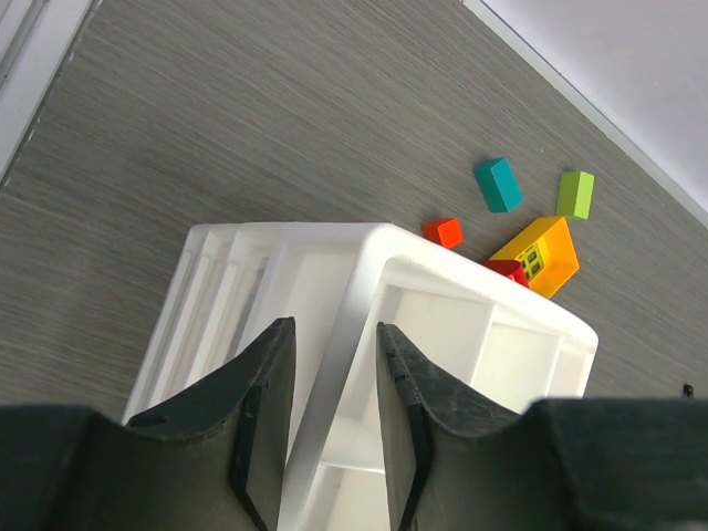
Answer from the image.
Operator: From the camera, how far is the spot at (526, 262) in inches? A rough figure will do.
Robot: The spot at (526, 262) sits about 20 inches away.
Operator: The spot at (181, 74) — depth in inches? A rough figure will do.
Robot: I'd estimate 14 inches.
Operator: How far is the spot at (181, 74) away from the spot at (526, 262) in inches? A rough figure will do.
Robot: They're about 15 inches apart.
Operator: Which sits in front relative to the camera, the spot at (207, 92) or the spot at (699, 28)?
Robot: Pretty sure it's the spot at (207, 92).
